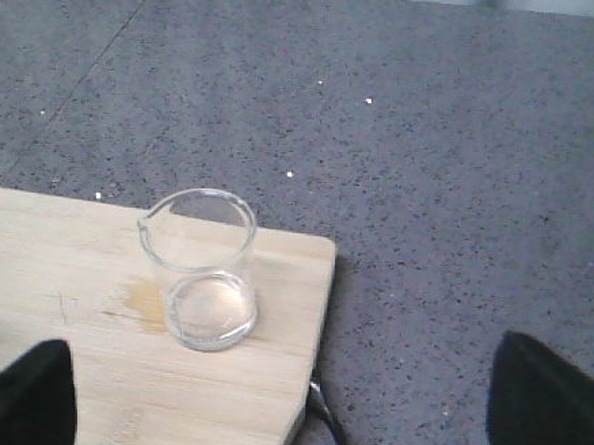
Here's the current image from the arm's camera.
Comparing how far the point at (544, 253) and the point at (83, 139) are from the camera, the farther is the point at (83, 139).
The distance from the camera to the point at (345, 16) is 22.6in.
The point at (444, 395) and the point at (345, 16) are 14.5in apart.
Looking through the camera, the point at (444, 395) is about 12.3in away.
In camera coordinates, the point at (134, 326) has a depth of 12.5in.
